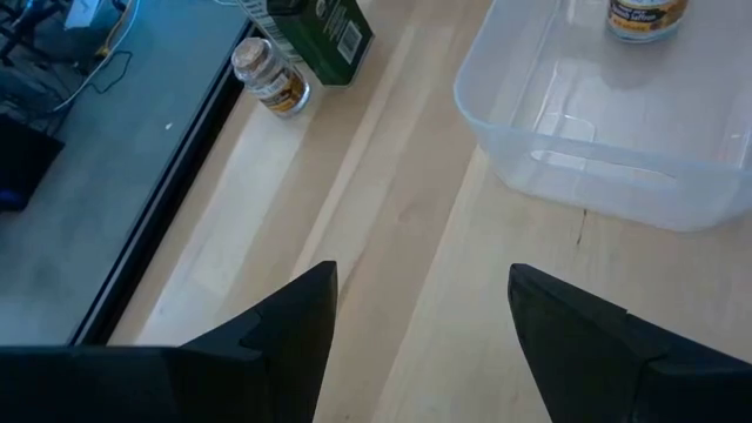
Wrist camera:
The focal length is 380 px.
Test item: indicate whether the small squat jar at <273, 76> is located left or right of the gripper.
That's left.
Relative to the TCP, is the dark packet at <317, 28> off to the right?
no
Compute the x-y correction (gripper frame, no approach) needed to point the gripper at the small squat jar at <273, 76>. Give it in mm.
Go 95 millimetres left and 56 millimetres up.
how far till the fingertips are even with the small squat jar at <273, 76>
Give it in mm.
221 millimetres.
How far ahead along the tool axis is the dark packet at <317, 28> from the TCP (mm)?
Estimated 203 millimetres.
